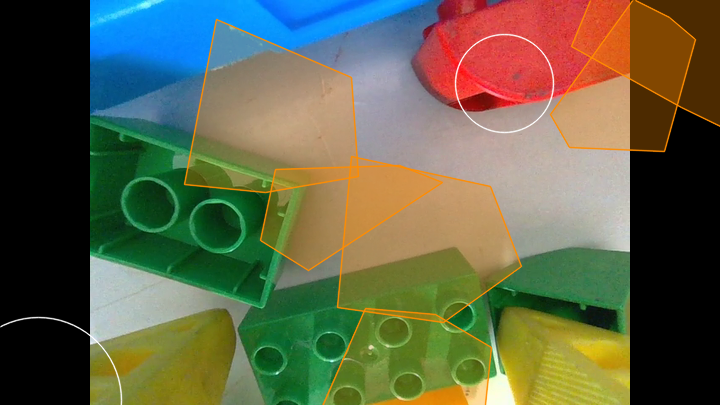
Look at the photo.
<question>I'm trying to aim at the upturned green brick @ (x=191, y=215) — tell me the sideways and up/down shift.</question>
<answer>Left by 4.0 cm and up by 3.7 cm.</answer>
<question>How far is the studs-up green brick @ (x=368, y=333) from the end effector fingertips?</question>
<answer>1.0 cm.</answer>
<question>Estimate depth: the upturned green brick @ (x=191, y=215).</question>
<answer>7.5 cm.</answer>
